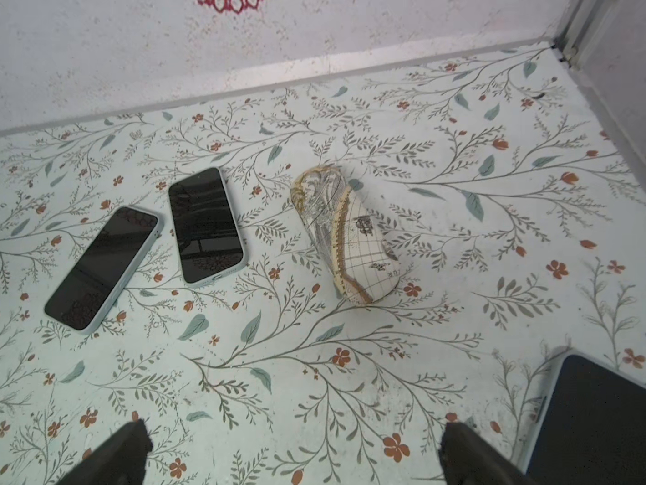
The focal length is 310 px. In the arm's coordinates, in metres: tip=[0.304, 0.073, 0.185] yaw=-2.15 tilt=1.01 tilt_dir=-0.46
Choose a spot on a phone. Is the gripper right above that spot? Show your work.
Phone: at (83, 299)
Spot straight below the gripper: (341, 454)
Gap right in the picture: about -0.278 m
Gap up in the picture: about 0.141 m
Picture right, in the arm's axes = (cos(yaw), sin(yaw)) = (cos(-2.15), sin(-2.15)) = (-0.547, -0.837)
Picture up, in the arm's axes = (-sin(yaw), cos(yaw)) = (0.837, -0.547)
Move = gap right * picture right + gap up * picture up = -0.278 * (-0.547, -0.837) + 0.141 * (0.837, -0.547) = (0.270, 0.156) m
Target = tip + move = (0.304, 0.073) + (0.270, 0.156) = (0.574, 0.229) m
Length of the move = sqrt(0.270^2 + 0.156^2) = 0.312 m
Lined up (within 0.02 m)? 0.312 >= 0.02, so no
